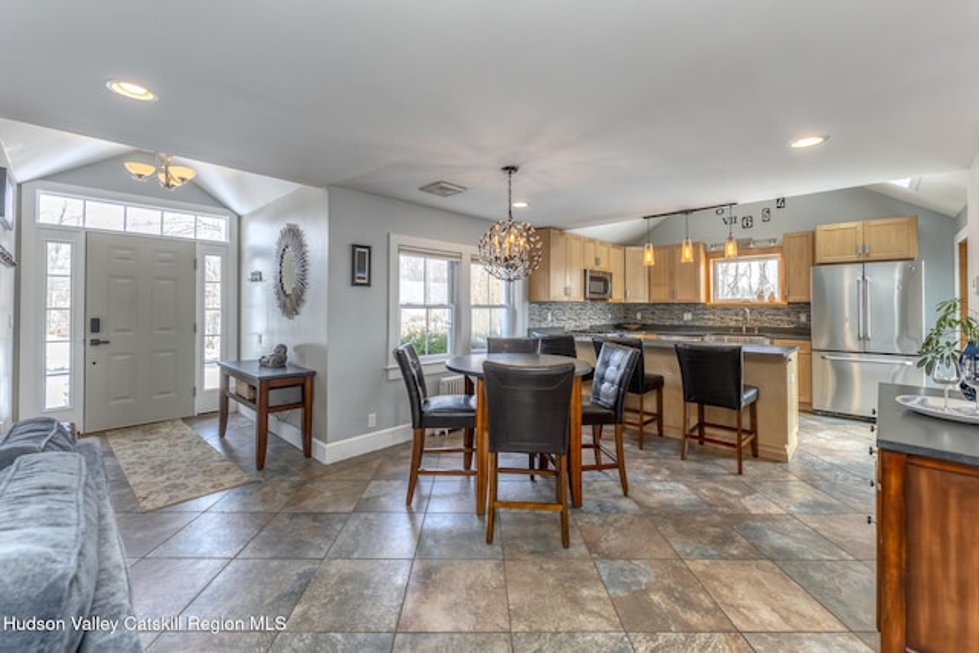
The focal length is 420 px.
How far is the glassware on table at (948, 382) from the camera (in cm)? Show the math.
Endpoints: (941, 358), (947, 408)
Physical size ≈ 20.3 cm
Size in pixels = √((947 − 941)² + (408 − 358)²) = 50 px
Distance from the camera = focal length × physical size / size in pixels = 420 × 20.3 / 50 = 170.5 cm
